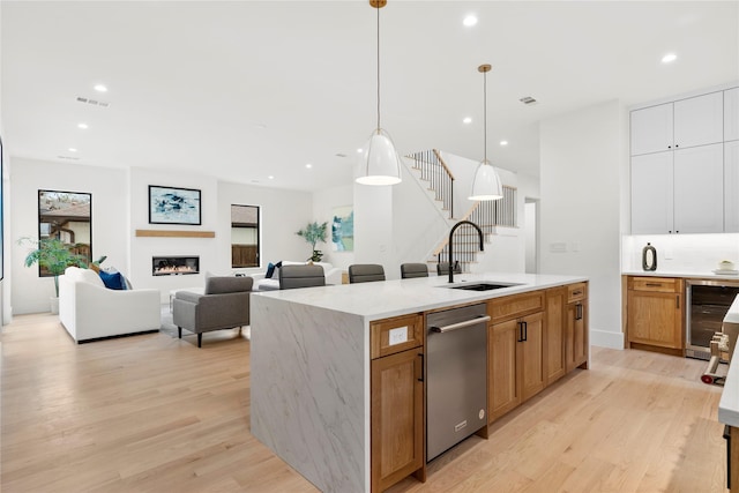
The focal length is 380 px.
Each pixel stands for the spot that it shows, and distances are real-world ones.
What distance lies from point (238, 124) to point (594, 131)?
4.39m

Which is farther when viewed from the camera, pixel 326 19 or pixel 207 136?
pixel 207 136

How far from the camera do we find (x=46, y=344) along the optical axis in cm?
455

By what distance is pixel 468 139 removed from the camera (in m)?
5.86

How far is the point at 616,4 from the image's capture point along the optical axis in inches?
102

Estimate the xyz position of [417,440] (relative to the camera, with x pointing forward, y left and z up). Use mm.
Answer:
(1843, -232, -939)

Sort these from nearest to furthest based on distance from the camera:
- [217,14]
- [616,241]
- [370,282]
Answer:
[217,14] → [370,282] → [616,241]

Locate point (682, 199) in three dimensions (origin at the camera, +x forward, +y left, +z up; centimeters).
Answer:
(407, -335, 51)

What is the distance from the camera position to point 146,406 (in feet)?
9.12

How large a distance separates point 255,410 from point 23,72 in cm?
377

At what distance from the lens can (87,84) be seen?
12.4 ft

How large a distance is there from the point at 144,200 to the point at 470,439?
303 inches

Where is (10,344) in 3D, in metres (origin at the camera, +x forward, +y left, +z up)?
(4.55, 4.29, -1.17)

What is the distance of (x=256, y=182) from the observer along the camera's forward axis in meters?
9.47

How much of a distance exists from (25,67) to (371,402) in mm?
4212

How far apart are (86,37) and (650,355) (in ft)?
19.6

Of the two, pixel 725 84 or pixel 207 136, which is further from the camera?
pixel 207 136

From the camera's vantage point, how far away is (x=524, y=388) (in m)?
2.62

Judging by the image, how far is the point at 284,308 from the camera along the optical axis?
6.83 ft

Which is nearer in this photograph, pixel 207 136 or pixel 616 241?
pixel 616 241

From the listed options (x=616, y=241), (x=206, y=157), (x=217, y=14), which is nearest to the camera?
(x=217, y=14)

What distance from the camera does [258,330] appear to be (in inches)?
90.4

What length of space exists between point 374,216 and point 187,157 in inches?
138
